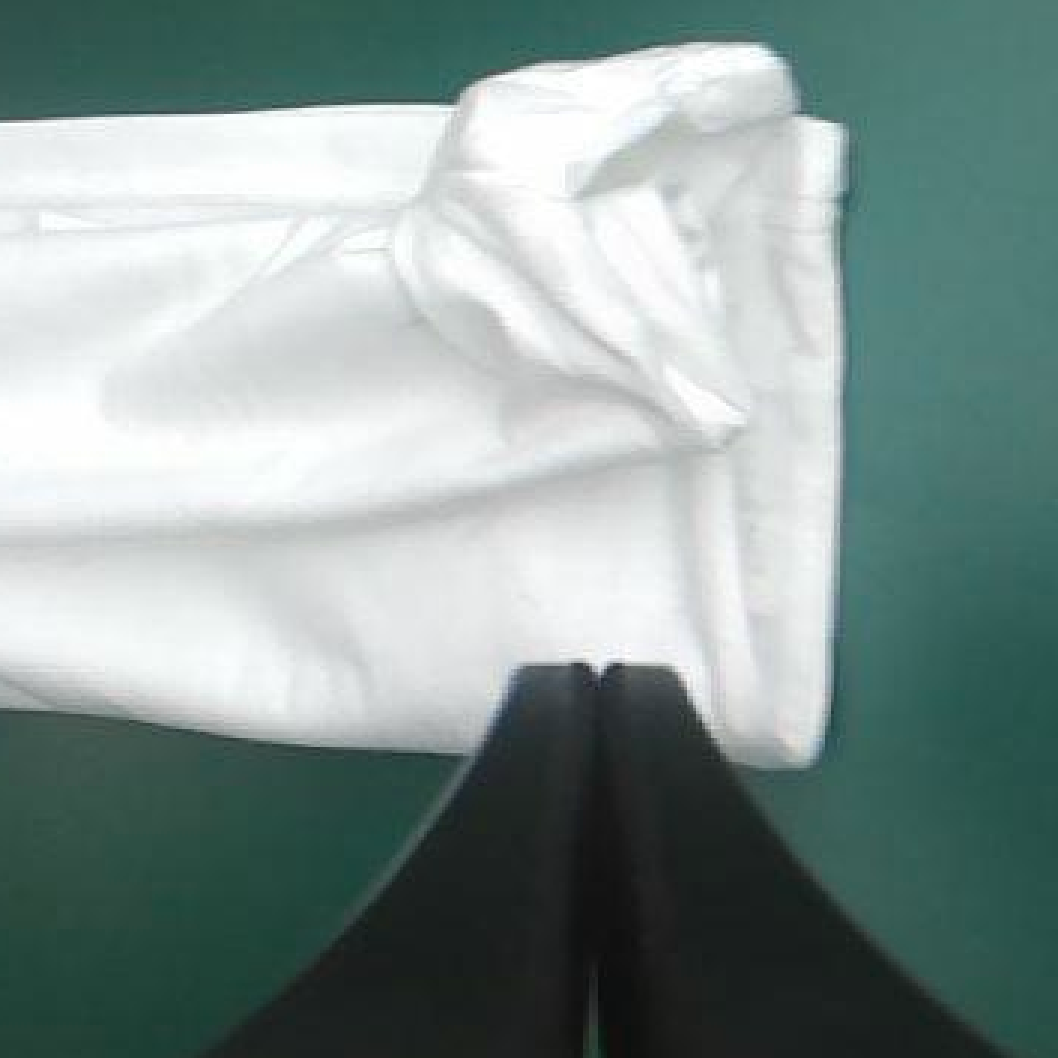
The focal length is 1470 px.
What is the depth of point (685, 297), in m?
0.31
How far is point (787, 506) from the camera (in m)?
0.31
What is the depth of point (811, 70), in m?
0.32
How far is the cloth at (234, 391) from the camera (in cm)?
34.5
